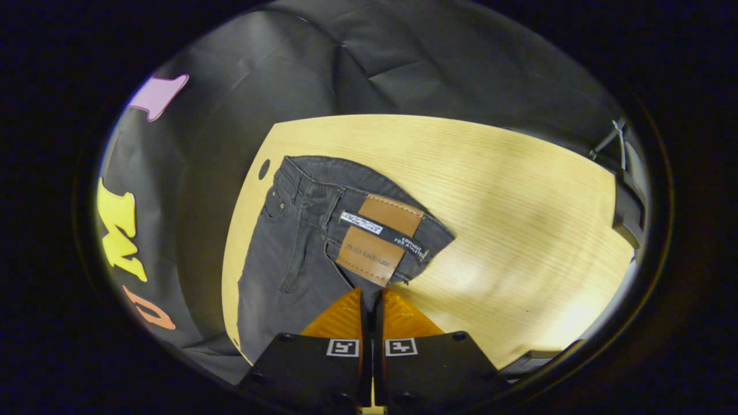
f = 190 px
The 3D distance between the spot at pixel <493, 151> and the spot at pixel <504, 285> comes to 13.2 cm.
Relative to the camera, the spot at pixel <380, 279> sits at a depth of 15.2 cm.
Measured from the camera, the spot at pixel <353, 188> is 19.5 cm away.
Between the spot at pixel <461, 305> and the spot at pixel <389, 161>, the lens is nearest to the spot at pixel <461, 305>.
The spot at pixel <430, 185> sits 16.2 cm from the camera.
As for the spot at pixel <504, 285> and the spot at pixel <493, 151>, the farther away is the spot at pixel <493, 151>.
